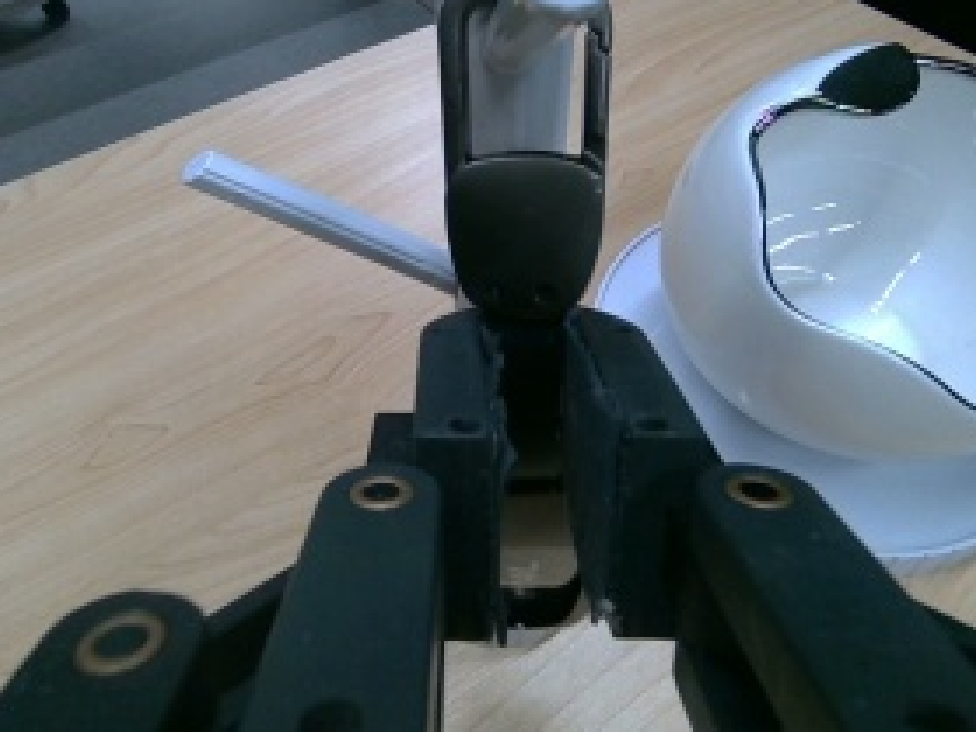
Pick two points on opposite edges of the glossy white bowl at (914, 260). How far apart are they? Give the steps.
Actual size ≈ 12.3 cm
Edges: (890, 43), (890, 457)
Apparent size = 457 − 43 = 414 px
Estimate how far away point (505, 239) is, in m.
0.097
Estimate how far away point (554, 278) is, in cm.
10.1
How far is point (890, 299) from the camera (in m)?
0.287
